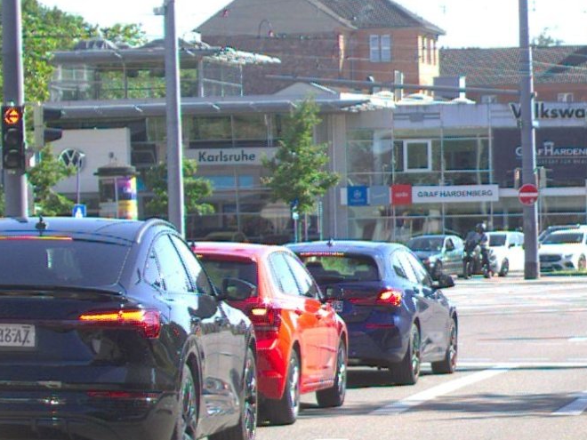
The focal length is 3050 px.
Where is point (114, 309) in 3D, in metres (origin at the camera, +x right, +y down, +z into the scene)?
(-1.02, 0.51, 17.47)

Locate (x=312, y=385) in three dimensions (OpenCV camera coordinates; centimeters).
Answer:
(15, 129, 2390)

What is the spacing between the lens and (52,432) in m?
17.3

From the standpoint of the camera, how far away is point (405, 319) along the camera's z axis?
29.9 metres

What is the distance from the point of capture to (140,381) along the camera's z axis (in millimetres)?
17336

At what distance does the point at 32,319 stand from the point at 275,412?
390 cm

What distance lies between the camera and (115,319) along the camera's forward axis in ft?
57.3

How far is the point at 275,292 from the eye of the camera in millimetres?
20081

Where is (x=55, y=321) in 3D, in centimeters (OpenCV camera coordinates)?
(-135, 57, 1741)

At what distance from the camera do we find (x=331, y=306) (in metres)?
24.8

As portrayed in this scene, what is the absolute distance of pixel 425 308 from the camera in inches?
1191

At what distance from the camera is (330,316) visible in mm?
24612

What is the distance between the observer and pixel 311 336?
2393 centimetres
